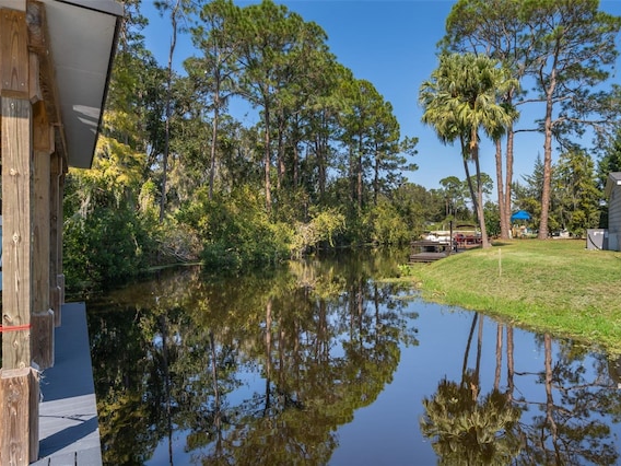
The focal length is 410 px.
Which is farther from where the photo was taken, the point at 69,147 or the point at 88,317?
the point at 88,317

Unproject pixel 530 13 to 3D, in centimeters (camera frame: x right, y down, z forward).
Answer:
(1146, -1140, 2117)

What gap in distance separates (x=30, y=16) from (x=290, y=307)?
840 cm

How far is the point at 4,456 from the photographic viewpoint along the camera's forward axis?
2.76 m

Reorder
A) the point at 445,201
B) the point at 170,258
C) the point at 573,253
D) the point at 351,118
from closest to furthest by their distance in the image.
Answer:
the point at 573,253 < the point at 170,258 < the point at 351,118 < the point at 445,201

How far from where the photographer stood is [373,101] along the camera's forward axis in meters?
34.9

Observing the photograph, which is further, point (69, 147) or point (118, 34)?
point (69, 147)

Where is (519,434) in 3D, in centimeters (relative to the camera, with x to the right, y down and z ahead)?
(200, 193, 390)

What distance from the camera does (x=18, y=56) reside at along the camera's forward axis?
2828mm

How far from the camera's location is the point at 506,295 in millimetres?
9838

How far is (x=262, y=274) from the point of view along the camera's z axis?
1771 centimetres

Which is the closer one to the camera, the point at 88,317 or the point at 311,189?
the point at 88,317

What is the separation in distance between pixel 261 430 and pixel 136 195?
18.6 m

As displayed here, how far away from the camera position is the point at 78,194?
15.8 meters

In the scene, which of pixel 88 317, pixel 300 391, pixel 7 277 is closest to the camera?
pixel 7 277

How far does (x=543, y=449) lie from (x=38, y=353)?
17.1 feet

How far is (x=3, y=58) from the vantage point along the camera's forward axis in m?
2.80

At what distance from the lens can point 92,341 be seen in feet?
24.0

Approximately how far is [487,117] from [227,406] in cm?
1500

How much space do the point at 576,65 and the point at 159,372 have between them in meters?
26.0

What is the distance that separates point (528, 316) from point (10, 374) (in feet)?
27.7

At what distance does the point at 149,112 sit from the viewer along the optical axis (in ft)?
86.3

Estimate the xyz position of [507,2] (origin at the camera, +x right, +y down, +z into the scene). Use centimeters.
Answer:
(1035, -1207, 2139)
